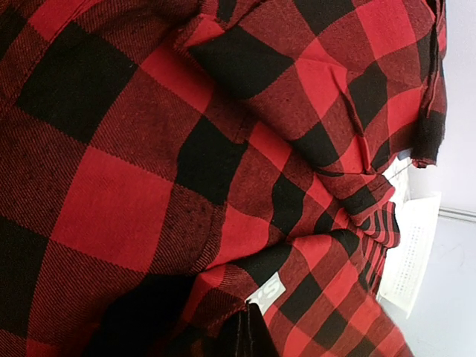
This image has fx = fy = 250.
- What is the remaining forward travel for the fingers to reach the plaid cloth located at (182, 137) (mm)?
- About 49 mm
- Which direction, left or right, aligns the end effector with the plaid cloth located at (182, 137)?
- Left
- To have my jaws aim straight at the plaid cloth located at (182, 137), which way in my camera view: up or down?
- Up
